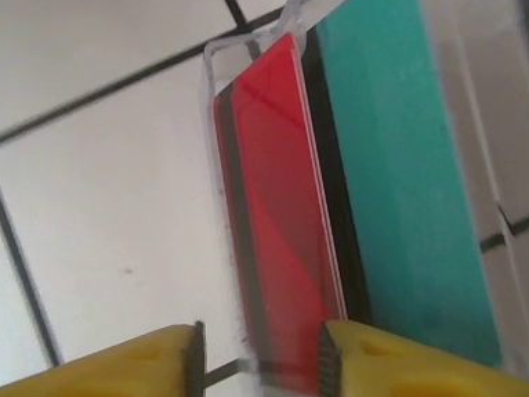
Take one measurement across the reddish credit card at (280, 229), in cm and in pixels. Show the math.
Actual span: about 8.6 cm
Edge pixels: (253, 64), (308, 391)
Span in pixels = sqrt((308 - 253)^2 + (391 - 64)^2) = 332 px
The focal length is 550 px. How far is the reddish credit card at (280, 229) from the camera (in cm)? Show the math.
Distance = focal length * actual span / span in pixels = 550 * 8.6 / 332 = 14.2 cm
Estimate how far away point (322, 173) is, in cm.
13.4
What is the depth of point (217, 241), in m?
0.176
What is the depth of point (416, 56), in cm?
11.3
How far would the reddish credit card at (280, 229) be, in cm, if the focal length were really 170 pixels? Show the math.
Distance = focal length * actual span / span in pixels = 170 * 8.6 / 332 = 4.4 cm
